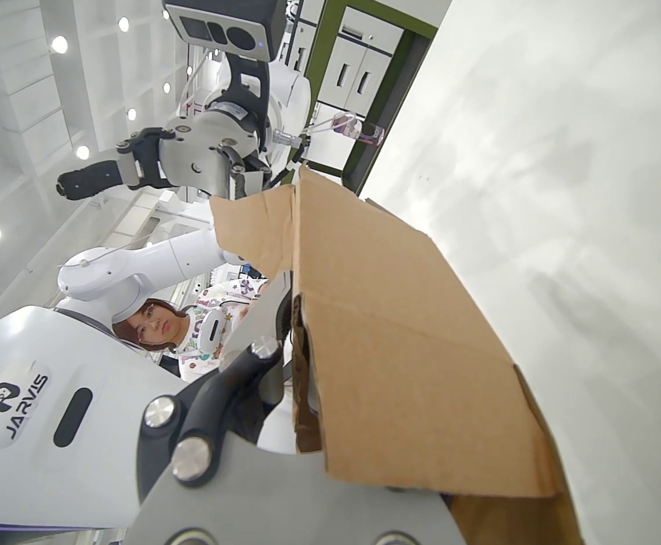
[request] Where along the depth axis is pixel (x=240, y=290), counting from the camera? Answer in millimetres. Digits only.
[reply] 1044
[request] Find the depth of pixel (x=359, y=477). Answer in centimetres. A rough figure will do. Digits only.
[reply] 5
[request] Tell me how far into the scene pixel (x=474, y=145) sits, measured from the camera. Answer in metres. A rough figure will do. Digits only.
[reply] 0.31
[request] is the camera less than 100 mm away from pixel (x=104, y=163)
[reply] no
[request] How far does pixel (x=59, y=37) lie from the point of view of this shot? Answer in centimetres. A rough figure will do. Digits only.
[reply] 306
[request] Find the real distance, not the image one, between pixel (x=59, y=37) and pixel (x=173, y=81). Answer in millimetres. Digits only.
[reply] 2608
